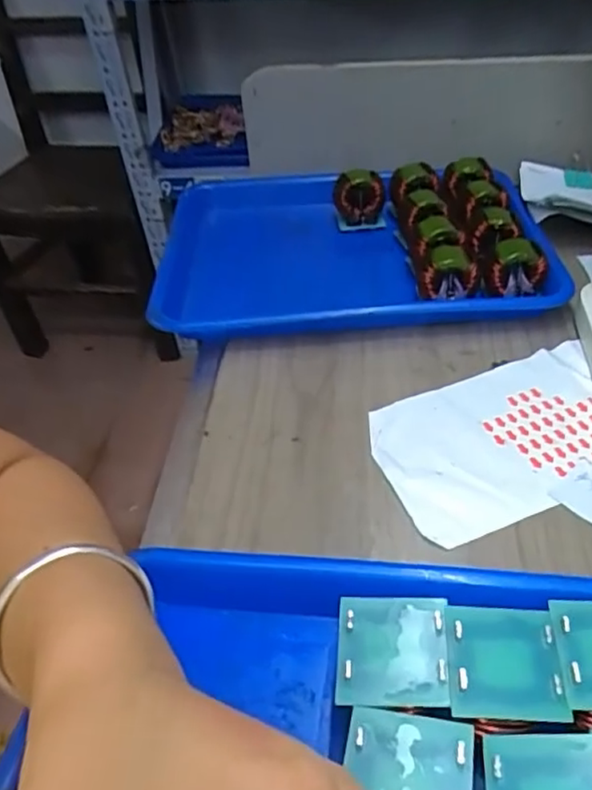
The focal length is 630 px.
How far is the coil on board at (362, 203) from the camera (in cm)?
60.9
